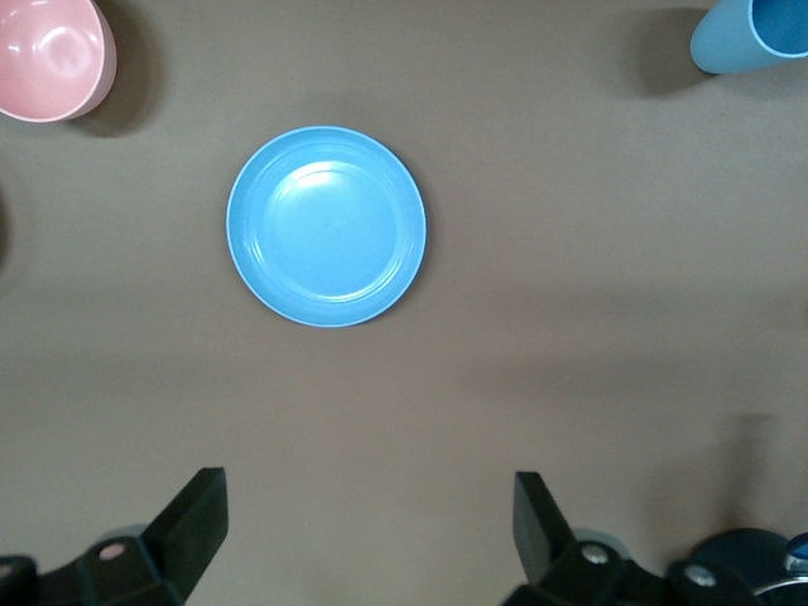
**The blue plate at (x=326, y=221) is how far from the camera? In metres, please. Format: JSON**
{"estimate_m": 0.501}

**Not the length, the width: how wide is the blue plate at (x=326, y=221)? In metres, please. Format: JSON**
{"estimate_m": 0.198}

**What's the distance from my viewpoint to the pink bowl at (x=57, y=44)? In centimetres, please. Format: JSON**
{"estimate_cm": 46.2}

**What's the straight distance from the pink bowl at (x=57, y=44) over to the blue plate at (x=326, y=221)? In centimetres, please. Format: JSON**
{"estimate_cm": 30.1}

